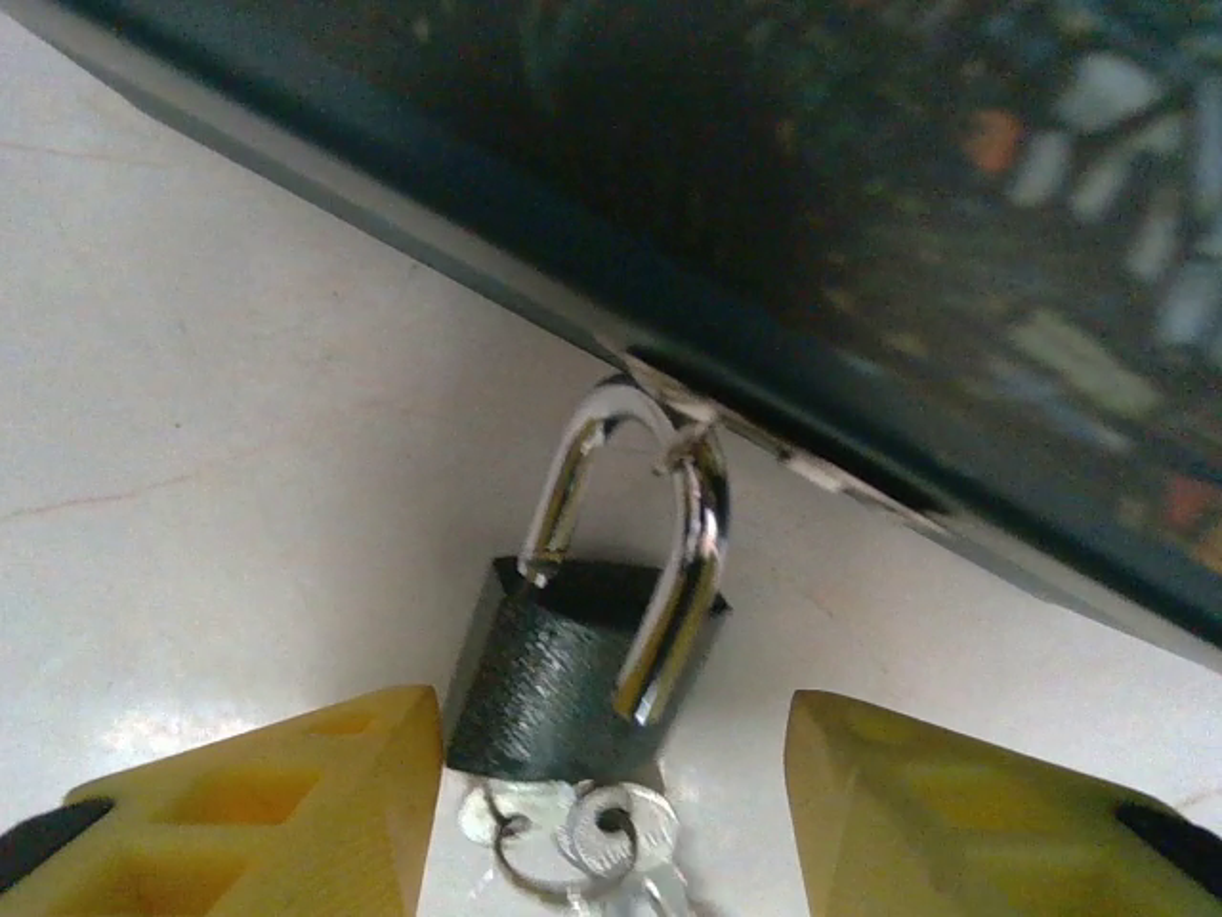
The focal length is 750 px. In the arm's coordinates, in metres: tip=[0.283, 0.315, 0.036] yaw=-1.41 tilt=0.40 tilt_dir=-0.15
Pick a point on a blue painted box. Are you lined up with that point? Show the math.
Blue painted box: at (860, 230)
Where the gripper would land: (618, 726)
Gap right in the picture ≈ 0.004 m
Gap up in the picture ≈ 0.049 m
Picture right, in the arm's axes = (cos(yaw), sin(yaw)) = (cos(-1.41), sin(-1.41)) = (0.160, -0.987)
Picture up, in the arm's axes = (-sin(yaw), cos(yaw)) = (0.987, 0.160)
Move = gap right * picture right + gap up * picture up = 0.004 * (0.160, -0.987) + 0.049 * (0.987, 0.160) = (0.049, 0.004) m
Target = tip + move = (0.283, 0.315) + (0.049, 0.004) = (0.332, 0.319) m
Length of the move = sqrt(0.049^2 + 0.004^2) = 0.049 m
Lined up (within 0.02 m)? 0.049 >= 0.02, so no
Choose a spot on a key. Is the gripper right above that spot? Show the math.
Key: at (621, 837)
Where the gripper would land: (618, 726)
Gap right in the picture ≈ 0.001 m
Gap up in the picture ≈ -0.020 m
Picture right, in the arm's axes = (cos(yaw), sin(yaw)) = (cos(-1.41), sin(-1.41)) = (0.160, -0.987)
Picture up, in the arm's axes = (-sin(yaw), cos(yaw)) = (0.987, 0.160)
Move = gap right * picture right + gap up * picture up = 0.001 * (0.160, -0.987) + (-0.020) * (0.987, 0.160) = (-0.020, -0.004) m
Target = tip + move = (0.283, 0.315) + (-0.020, -0.004) = (0.263, 0.311) m
Length of the move = sqrt((-0.020)^2 + (-0.004)^2) = 0.02040 m
Lined up (within 0.02 m)? 0.02040 >= 0.02, so no
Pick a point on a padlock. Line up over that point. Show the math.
Padlock: at (566, 669)
Where the gripper would land: (618, 726)
Gap right in the picture ≈ -0.007 m
Gap up in the picture ≈ 0.008 m
Picture right, in the arm's axes = (cos(yaw), sin(yaw)) = (cos(-1.41), sin(-1.41)) = (0.160, -0.987)
Picture up, in the arm's axes = (-sin(yaw), cos(yaw)) = (0.987, 0.160)
Move = gap right * picture right + gap up * picture up = -0.007 * (0.160, -0.987) + 0.008 * (0.987, 0.160) = (0.007, 0.008) m
Target = tip + move = (0.283, 0.315) + (0.007, 0.008) = (0.290, 0.323) m
Length of the move = sqrt(0.007^2 + 0.008^2) = 0.011 m
Already lined up (within 0.02 m)? 0.011 < 0.02, so yes
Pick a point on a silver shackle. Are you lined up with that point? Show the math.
Silver shackle: at (686, 516)
Where the gripper would land: (618, 726)
Gap right in the picture ≈ 0.003 m
Gap up in the picture ≈ 0.030 m
Picture right, in the arm's axes = (cos(yaw), sin(yaw)) = (cos(-1.41), sin(-1.41)) = (0.160, -0.987)
Picture up, in the arm's axes = (-sin(yaw), cos(yaw)) = (0.987, 0.160)
Move = gap right * picture right + gap up * picture up = 0.003 * (0.160, -0.987) + 0.030 * (0.987, 0.160) = (0.030, 0.002) m
Target = tip + move = (0.283, 0.315) + (0.030, 0.002) = (0.313, 0.317) m
Length of the move = sqrt(0.030^2 + 0.002^2) = 0.030 m
Lined up (within 0.02 m)? 0.030 >= 0.02, so no
